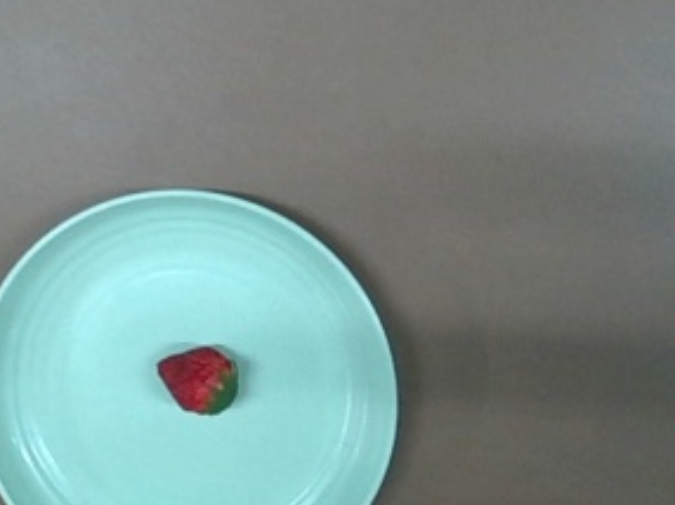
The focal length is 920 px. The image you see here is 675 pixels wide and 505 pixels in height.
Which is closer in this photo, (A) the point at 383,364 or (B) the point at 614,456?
(A) the point at 383,364

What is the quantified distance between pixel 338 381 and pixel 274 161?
10.8cm

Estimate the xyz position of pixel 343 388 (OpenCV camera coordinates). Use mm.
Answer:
(2, 64, 437)

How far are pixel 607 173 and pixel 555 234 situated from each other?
36 mm

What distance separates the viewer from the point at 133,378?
1.433ft

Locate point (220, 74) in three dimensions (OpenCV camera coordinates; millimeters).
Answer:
(-55, -83, 422)

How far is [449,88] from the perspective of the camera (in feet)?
1.401

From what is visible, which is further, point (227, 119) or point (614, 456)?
point (614, 456)

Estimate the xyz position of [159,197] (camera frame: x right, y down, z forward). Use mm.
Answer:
(-81, -25, 406)

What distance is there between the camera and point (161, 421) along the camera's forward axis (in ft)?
1.443

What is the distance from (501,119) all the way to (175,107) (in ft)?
0.491

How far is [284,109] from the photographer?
0.426 metres

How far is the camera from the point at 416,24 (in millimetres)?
422

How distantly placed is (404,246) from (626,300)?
0.345 ft

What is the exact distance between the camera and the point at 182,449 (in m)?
0.442

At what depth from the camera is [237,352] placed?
1.432 ft

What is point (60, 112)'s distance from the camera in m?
0.422

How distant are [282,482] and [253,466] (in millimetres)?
16

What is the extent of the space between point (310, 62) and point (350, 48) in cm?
1.9

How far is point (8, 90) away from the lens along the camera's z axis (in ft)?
1.377
